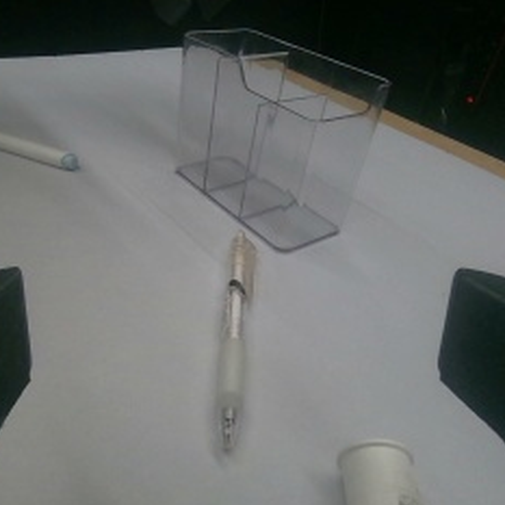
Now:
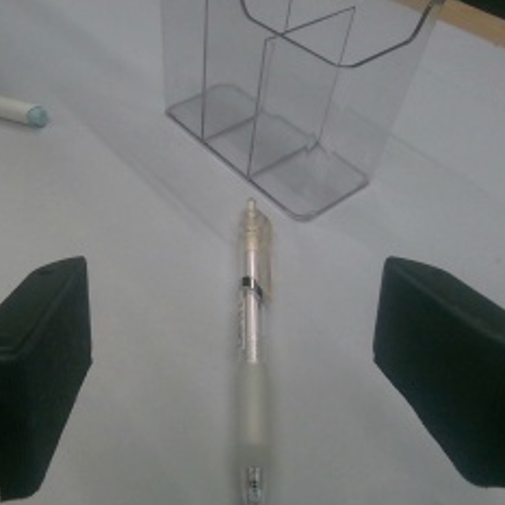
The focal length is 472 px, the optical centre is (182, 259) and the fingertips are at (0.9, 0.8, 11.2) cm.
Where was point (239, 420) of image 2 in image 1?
[220, 377]
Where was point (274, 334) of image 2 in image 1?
[252, 326]
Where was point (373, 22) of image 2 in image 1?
[340, 104]
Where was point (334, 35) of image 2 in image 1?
[313, 107]
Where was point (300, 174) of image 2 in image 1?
[281, 220]
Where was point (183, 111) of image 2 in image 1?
[190, 170]
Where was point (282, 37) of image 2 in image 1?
[273, 103]
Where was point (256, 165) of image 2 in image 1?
[246, 211]
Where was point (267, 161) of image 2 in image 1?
[255, 210]
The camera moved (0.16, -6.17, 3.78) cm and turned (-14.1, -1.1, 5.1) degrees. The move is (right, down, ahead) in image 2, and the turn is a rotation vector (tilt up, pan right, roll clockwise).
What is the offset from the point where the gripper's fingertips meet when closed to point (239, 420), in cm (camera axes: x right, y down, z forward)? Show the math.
Match in image 1: (220, 377)
Lens distortion: small
Corrected for the turn = (220, 377) rotated by (14.1, 1.1, -5.1) degrees = (233, 255)
Disparity in y = 255 − 420 = -165 px
Pixels from centre = 255 − 259 = -4 px
Depth = (focal length × move down − pixels from centre × move ahead) ÷ disparity = (472 × (-6.17) − (-4) × 3.78) ÷ (-165) = (-2912.24 − (-15.12)) ÷ (-165) = -2897.12 ÷ (-165) = 17.6 cm
Right of the camera = (x − centre x) × depth ÷ focal length = (239 − 182) × 17.6 ÷ 472 = 2.1 cm
Down from the camera = (y − centre y) × depth ÷ focal length = (420 − 259) × 17.6 ÷ 472 = 6.0 cm
Offset = (right, down, depth) − fingertips = (2.1, 6.0, 17.6) − (0.9, 0.8, 11.2) = (1.2, 5.2, 6.4) cm
Is that point where the fingertips would close? no
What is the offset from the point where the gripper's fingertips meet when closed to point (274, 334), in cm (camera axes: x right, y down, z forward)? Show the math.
Match in image 1: (252, 326)
Lens distortion: small
Corrected for the turn = (252, 326) rotated by (14.1, 1.1, -5.1) degrees = (262, 202)
Disparity in y = 202 − 334 = -132 px
Pixels from centre = 202 − 259 = -57 px
Depth = (focal length × move down − pixels from centre × move ahead) ÷ disparity = (472 × (-6.17) − (-57) × 3.78) ÷ (-132) = (-2912.24 − (-215.46)) ÷ (-132) = -2696.78 ÷ (-132) = 20.4 cm
Right of the camera = (x − centre x) × depth ÷ focal length = (274 − 182) × 20.4 ÷ 472 = 4.0 cm
Down from the camera = (y − centre y) × depth ÷ focal length = (334 − 259) × 20.4 ÷ 472 = 3.2 cm
Offset = (right, down, depth) − fingertips = (4.0, 3.2, 20.4) − (0.9, 0.8, 11.2) = (3.1, 2.4, 9.2) cm
Is that point where the fingertips would close? no
